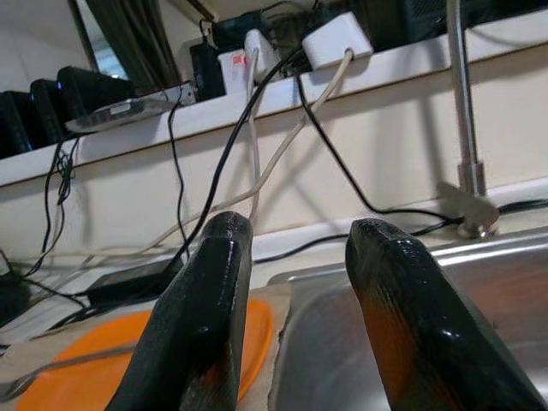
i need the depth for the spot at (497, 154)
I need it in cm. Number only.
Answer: 44.9
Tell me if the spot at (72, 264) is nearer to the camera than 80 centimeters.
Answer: yes
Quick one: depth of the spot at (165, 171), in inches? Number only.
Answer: 20.0
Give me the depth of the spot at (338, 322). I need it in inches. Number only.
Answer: 14.8
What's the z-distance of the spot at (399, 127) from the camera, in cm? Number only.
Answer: 45.6
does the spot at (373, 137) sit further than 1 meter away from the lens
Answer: no
